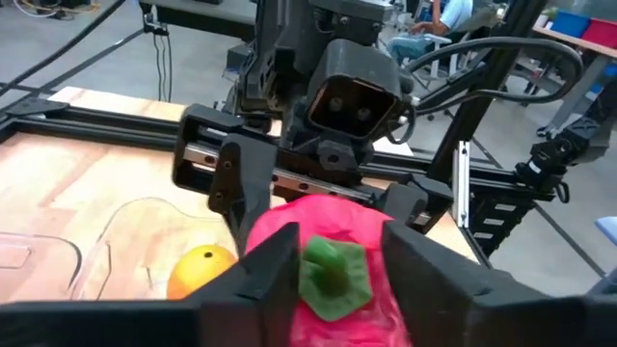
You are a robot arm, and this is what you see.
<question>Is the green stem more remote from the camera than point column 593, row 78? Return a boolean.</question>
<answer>false</answer>
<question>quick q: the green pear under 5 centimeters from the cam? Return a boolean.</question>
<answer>no green pear in view</answer>
